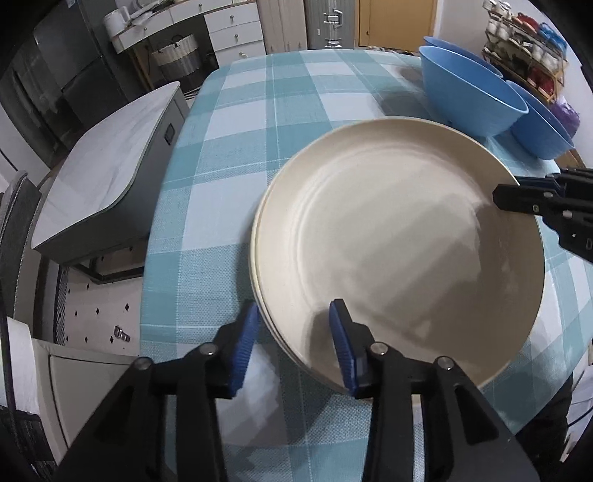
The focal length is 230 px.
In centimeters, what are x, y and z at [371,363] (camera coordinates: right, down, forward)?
(2.7, 4.1, 7.0)

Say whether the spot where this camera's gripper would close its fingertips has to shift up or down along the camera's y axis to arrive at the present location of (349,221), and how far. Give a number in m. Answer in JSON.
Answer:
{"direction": "up", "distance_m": 0.052}

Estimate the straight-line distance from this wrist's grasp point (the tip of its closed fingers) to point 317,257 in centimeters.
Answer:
3.4

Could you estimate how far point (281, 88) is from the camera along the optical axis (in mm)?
275

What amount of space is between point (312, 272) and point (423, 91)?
358 mm

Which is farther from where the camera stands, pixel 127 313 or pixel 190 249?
pixel 127 313

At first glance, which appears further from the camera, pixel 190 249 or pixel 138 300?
pixel 138 300

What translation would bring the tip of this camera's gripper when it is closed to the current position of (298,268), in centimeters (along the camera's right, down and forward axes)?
(0.2, -2.1, 1.0)

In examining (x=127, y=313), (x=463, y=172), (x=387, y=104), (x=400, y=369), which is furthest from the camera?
(x=127, y=313)

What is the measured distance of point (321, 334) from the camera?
12.1 centimetres

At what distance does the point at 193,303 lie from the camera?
15.2 centimetres

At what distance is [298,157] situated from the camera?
0.153 metres

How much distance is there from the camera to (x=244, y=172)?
201 mm

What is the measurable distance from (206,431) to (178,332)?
0.122 m

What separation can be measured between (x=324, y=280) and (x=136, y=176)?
444 millimetres

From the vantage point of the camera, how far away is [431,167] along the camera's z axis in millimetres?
152

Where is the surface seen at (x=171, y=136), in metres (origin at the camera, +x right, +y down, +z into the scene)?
(-0.356, -0.319, 0.533)

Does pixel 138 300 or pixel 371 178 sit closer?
pixel 371 178

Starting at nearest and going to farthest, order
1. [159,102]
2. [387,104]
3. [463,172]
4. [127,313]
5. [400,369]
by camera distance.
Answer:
[400,369] → [463,172] → [387,104] → [159,102] → [127,313]

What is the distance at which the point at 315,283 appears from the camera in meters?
0.138

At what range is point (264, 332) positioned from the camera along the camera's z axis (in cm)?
13.9

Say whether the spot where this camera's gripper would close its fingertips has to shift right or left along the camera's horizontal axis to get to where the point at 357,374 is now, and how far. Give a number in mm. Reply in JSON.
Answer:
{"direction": "right", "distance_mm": 21}

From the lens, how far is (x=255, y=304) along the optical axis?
0.375ft

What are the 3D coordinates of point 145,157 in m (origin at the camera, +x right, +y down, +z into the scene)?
(-0.334, -0.199, 0.399)

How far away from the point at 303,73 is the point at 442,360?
15.87 inches

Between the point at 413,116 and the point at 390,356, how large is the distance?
28.7cm

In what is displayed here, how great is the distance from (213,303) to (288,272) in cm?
6.0
